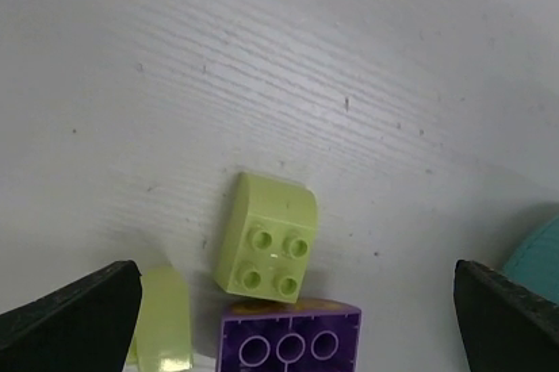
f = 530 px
Trimming the image upward from its lower edge, which of the dark purple brick at <286, 349> or the yellow-green studded brick at <271, 237> is the first to be trimmed off?
the dark purple brick
Zoomed in at the bottom of this image and scrolling up, which of the dark purple brick at <286, 349> or the yellow-green studded brick at <271, 237> comes into view first?
the dark purple brick
